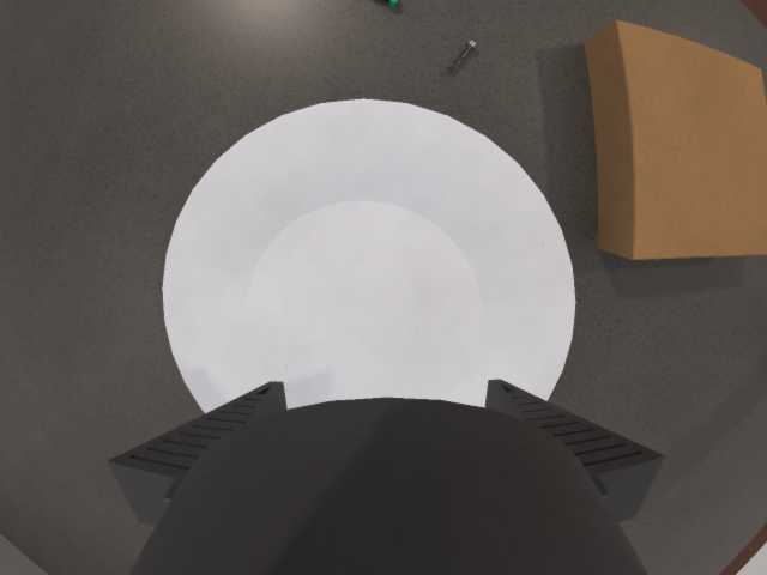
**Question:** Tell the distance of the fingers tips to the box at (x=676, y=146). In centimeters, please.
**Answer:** Approx. 18.1 centimeters

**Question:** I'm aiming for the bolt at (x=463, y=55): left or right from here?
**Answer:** Right

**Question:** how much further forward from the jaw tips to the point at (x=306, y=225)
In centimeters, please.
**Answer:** Approx. 8.0 centimeters

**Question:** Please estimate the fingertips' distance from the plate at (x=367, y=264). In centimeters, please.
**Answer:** Approx. 8.4 centimeters

